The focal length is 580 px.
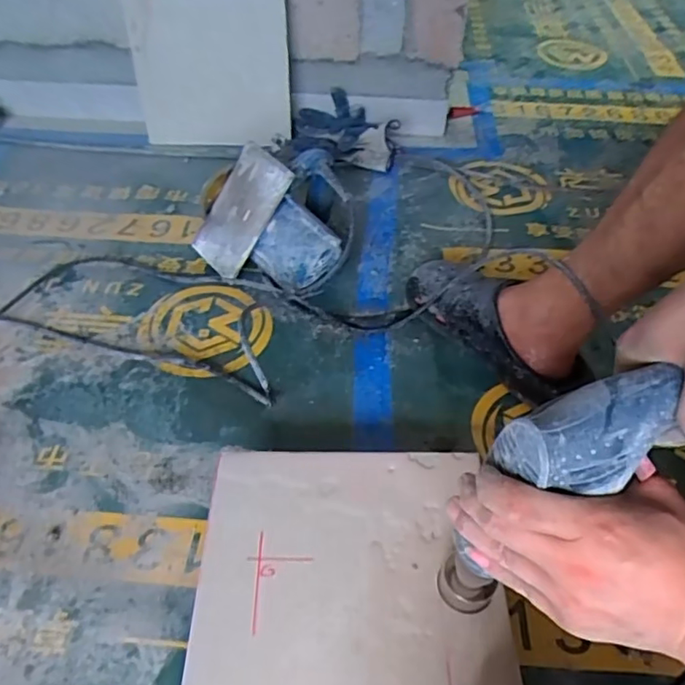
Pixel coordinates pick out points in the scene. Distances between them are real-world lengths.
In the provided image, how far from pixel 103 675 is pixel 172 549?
0.364 ft

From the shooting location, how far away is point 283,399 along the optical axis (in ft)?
2.178

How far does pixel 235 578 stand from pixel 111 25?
0.888m

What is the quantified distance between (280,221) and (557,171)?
541 millimetres

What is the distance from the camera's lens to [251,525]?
50.7 centimetres

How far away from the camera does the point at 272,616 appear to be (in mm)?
460

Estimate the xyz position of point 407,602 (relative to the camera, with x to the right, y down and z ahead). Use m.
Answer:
(0.053, 0.211, 0.469)

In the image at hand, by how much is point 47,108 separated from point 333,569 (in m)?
0.980

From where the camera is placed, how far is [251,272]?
0.813m

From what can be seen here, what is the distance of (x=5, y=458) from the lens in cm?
60.6

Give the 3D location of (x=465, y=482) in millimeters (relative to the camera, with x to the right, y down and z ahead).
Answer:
(76, 87, 359)

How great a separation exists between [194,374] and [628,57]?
1291mm

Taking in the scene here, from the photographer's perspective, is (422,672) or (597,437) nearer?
(597,437)

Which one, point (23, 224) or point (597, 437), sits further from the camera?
point (23, 224)

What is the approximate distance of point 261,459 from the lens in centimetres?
54.7

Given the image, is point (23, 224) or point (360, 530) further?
point (23, 224)

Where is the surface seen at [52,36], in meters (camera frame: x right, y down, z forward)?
(-0.483, -0.508, 0.959)

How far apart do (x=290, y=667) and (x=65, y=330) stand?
510 millimetres

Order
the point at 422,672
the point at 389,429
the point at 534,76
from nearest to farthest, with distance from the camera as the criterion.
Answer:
the point at 422,672
the point at 389,429
the point at 534,76

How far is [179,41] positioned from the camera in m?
0.936

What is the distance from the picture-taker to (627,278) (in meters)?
0.528

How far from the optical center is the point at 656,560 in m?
0.293

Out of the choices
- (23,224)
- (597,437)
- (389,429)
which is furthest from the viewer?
(23,224)
